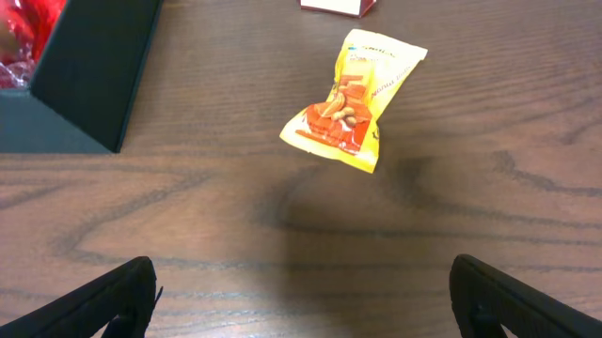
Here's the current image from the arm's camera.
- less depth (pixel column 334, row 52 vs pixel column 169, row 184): pixel column 169, row 184
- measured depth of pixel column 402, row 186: 0.212 meters
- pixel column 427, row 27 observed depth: 0.268 meters
